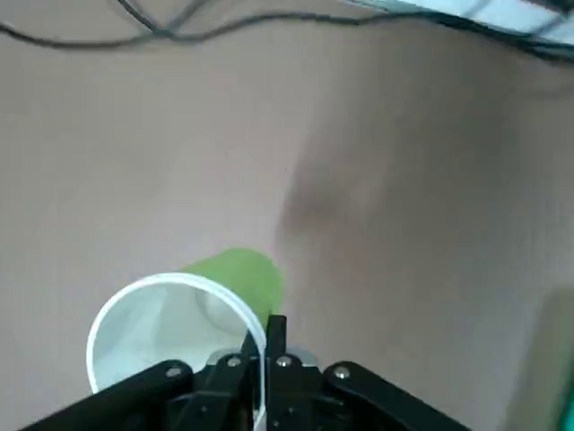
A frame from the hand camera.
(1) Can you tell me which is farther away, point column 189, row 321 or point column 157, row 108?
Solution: Point column 157, row 108.
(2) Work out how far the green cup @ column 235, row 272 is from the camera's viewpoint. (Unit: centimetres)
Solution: 15.8 cm.
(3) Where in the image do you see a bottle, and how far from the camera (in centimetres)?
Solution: I don't see the bottle anywhere in the frame.
